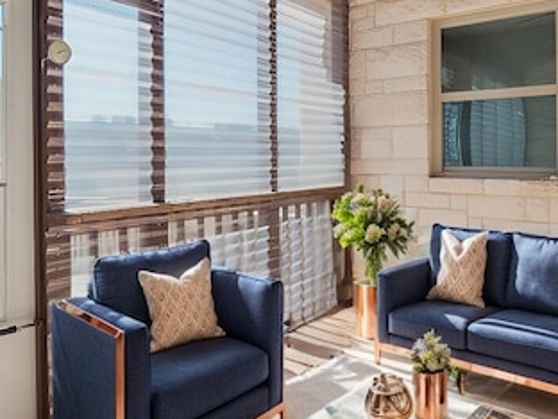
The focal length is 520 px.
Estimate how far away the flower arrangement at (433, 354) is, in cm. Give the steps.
Endpoints: (411, 353), (451, 353)
Physical size ≈ 15.3 cm
Size in the image = 451 − 411 = 40 px
Depth = focal length × physical size / size in the image = 520 × 15.3 / 40 = 198.9 cm
